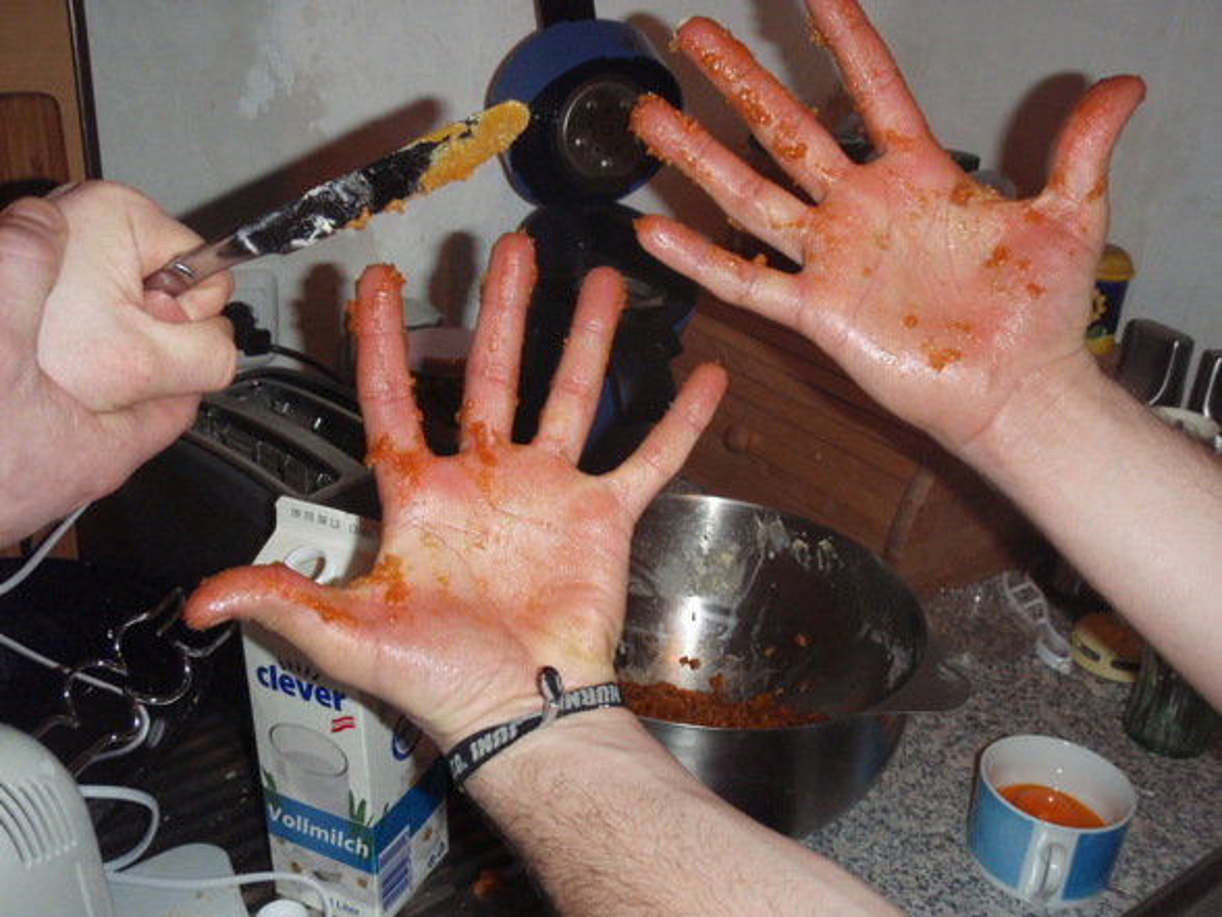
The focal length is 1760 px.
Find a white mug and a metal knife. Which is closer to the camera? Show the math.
White mug: at (1038, 839), depth ≈ 88.0 cm
Metal knife: at (352, 198), depth ≈ 69.7 cm
Depths: 69.7 < 88.0
Closer to the camera: metal knife
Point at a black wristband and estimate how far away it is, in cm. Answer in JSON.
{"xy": [528, 724], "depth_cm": 75.7}
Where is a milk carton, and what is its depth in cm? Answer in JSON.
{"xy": [339, 747], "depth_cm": 81.2}
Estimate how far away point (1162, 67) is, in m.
1.21
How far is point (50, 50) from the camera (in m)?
0.95
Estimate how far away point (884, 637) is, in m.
0.95
